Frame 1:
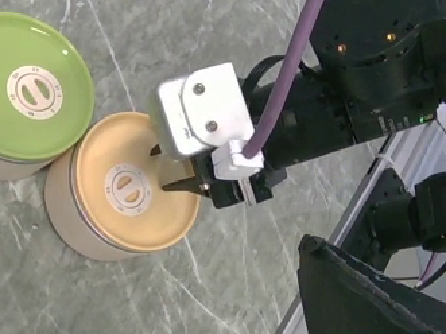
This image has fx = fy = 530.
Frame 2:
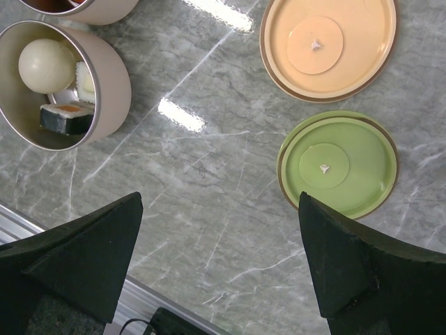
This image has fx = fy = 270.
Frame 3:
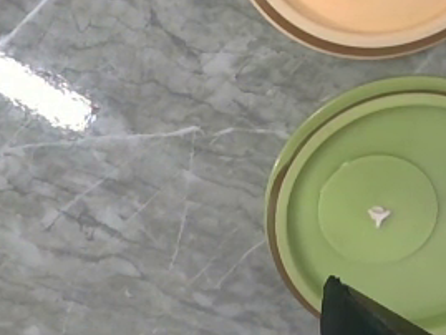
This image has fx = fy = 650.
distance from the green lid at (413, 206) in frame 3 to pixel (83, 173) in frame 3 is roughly 143 mm
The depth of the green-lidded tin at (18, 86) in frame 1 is 376 mm.
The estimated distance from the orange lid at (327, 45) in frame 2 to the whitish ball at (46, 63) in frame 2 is 263 mm.
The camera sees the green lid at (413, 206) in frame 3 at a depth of 272 mm.
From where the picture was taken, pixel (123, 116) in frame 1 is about 419 mm away.
